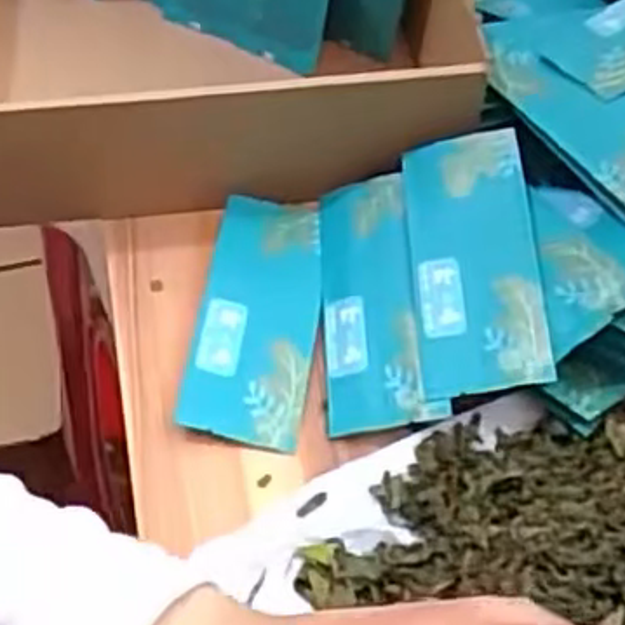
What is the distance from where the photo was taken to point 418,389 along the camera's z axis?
467 mm

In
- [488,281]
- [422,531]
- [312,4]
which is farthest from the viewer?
[312,4]

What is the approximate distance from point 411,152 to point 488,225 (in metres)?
0.06

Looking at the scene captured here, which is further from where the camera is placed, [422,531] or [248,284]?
[248,284]

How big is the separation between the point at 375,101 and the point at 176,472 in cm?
19.8

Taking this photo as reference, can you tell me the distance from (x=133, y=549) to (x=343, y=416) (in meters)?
0.18

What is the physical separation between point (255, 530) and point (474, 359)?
12.0cm

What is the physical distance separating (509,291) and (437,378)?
0.05 metres

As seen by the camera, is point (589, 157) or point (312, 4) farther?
point (312, 4)

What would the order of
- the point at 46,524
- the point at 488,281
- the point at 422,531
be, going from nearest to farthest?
1. the point at 46,524
2. the point at 422,531
3. the point at 488,281

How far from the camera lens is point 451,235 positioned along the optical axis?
0.50 meters

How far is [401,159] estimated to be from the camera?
530 millimetres

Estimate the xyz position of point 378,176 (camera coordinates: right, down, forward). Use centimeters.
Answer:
(3.3, -6.8, 53.1)

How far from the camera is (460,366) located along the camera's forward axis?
1.519ft

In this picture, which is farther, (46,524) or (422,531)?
(422,531)

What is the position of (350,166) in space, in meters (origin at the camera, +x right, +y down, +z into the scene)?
(0.019, -0.075, 0.538)

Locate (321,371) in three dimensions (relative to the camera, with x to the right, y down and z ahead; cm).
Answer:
(0.3, 2.7, 49.2)

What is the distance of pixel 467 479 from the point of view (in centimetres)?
44.5

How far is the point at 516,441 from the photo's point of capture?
1.517 feet

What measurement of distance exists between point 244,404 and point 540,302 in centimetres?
13.6

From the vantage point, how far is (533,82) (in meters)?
0.53

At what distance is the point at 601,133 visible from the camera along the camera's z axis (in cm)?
49.6

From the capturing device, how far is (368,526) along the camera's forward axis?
43.3 centimetres
